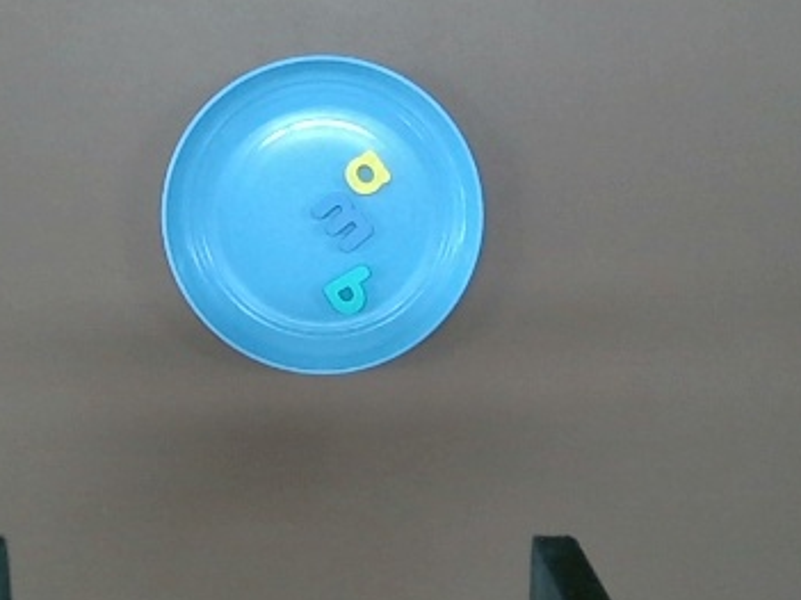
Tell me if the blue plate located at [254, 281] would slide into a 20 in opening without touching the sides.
yes
